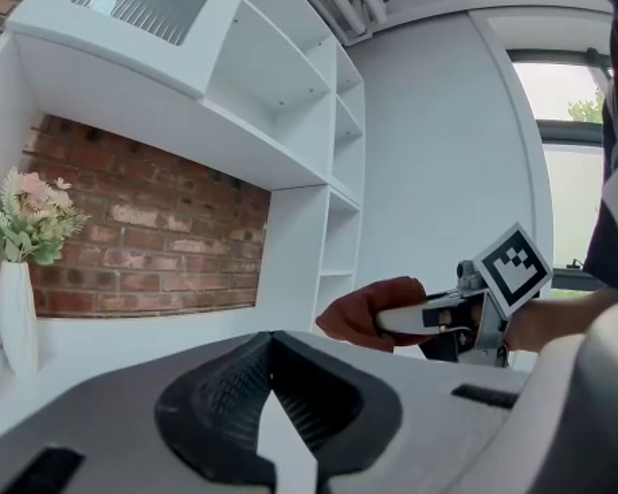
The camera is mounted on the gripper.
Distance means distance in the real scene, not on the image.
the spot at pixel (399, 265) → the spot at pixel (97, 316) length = 125 cm.
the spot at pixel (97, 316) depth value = 33 cm.
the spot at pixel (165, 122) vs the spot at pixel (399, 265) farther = The spot at pixel (399, 265).
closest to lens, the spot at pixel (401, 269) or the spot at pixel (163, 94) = The spot at pixel (163, 94).
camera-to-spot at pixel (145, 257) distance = 43 cm.
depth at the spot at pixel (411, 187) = 106 cm.
